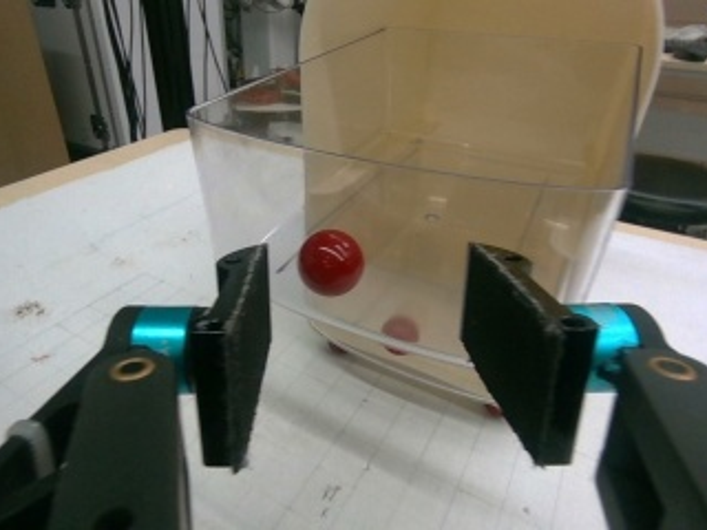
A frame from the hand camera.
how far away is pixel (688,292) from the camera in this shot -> The image puts pixel (688,292) at a depth of 14.1 in.
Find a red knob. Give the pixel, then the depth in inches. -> (330,263), 4.7 in
